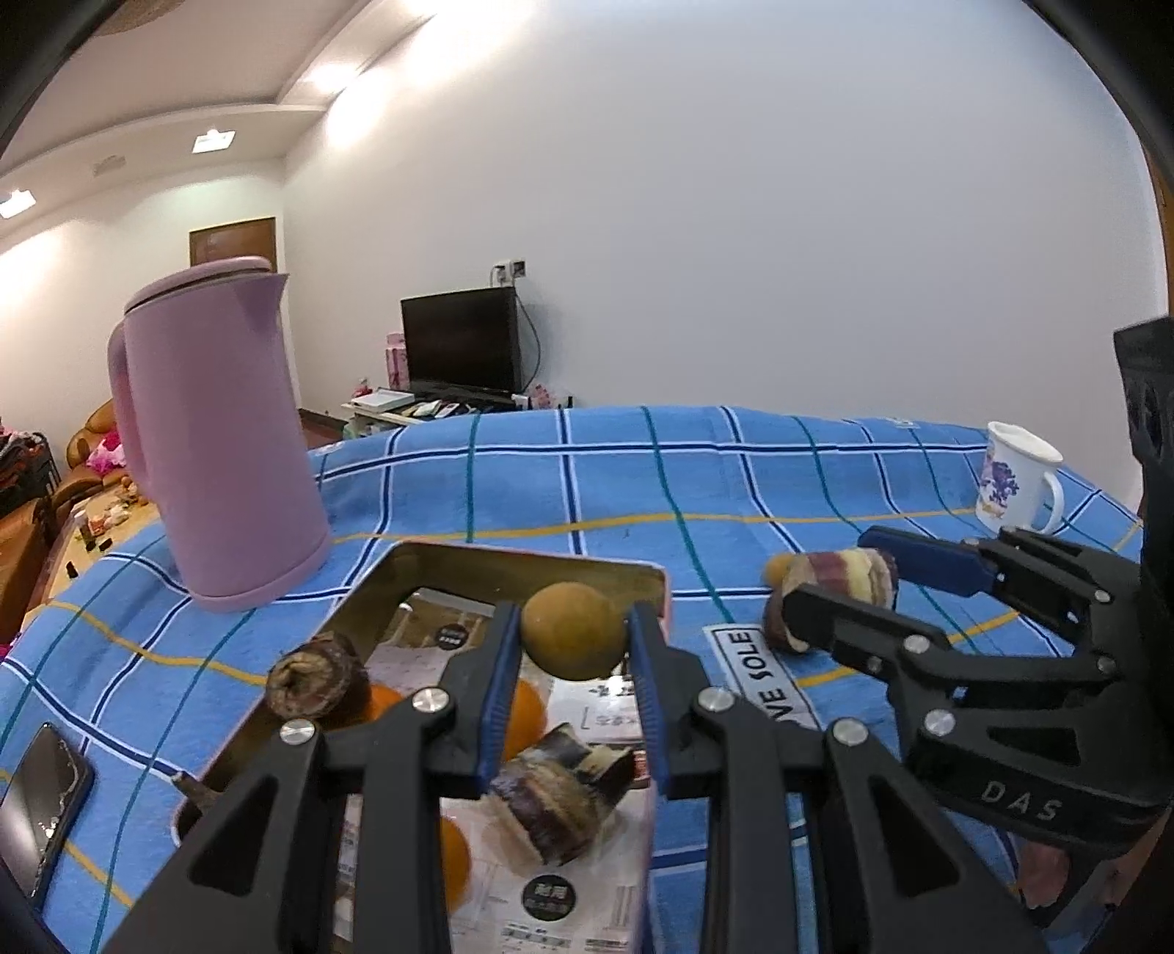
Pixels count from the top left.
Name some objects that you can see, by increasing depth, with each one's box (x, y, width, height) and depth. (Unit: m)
1. orange fruit: [440, 817, 32, 94]; 0.102 m
2. orange fruit: [502, 680, 45, 82]; 0.157 m
3. metal tray: [173, 542, 498, 302]; 0.238 m
4. black computer monitor: [401, 287, 122, 109]; 1.842 m

